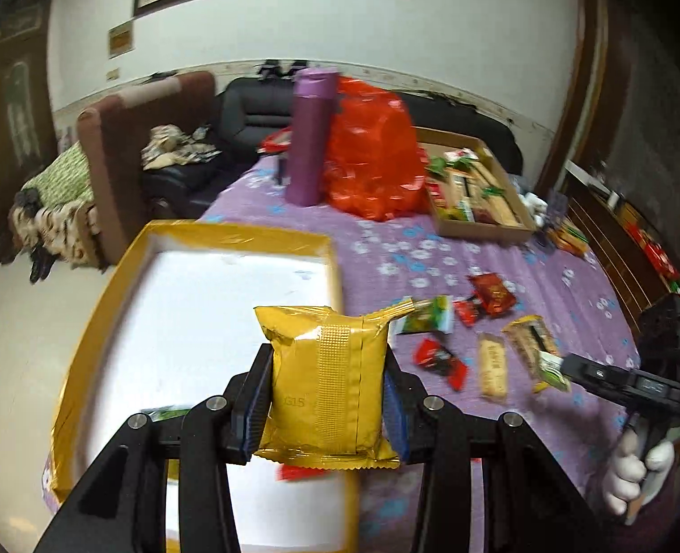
Of the pair the yellow snack packet at (327,384) and pixel (387,79), the one farther out is pixel (387,79).
The direct distance between pixel (387,79) and the yellow snack packet at (327,384) works out to 69.7 in.
Depth comparison of pixel (389,205) and the yellow-rimmed box at (231,241): the farther is pixel (389,205).
Pixel (133,477) is at a depth of 1.4 in.
The distance between the lens and pixel (265,170) is 19.7 in.
Measured in 3D, the distance from the yellow-rimmed box at (231,241) to pixel (389,205) is 10.1 in.
A straight line from pixel (133,477) to pixel (178,234) would be 12.0 in long.
